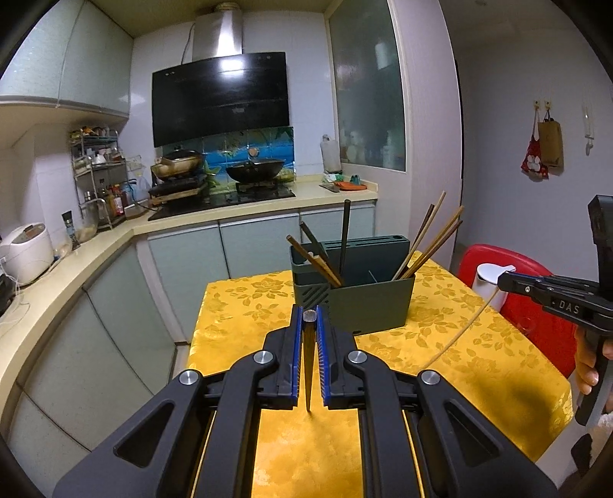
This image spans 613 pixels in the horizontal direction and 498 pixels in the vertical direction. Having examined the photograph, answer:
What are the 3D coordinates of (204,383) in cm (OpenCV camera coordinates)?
(-3.4, 4.4, 6.6)

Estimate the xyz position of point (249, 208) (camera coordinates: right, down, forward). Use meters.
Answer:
(-0.242, -0.197, 0.978)

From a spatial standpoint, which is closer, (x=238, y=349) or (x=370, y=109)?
(x=238, y=349)

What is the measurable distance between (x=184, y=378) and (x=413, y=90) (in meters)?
1.007

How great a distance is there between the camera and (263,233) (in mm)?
1046

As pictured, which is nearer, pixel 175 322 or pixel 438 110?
pixel 438 110

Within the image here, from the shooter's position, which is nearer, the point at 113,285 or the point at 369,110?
the point at 113,285

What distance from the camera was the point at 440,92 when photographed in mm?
686

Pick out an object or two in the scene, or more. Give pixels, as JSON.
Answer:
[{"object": "dark chopstick", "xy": [308, 367]}]

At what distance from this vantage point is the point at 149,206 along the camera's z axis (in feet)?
3.963

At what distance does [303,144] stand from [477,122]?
1656 mm

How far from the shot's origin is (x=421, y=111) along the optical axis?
0.711 m

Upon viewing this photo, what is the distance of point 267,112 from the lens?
1.198m

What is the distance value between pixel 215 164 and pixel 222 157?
0.064m

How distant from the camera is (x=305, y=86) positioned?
50.47 inches

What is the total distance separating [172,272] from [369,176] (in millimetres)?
1095

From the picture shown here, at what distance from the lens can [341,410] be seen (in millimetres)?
276

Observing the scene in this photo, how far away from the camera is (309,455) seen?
8.48 inches
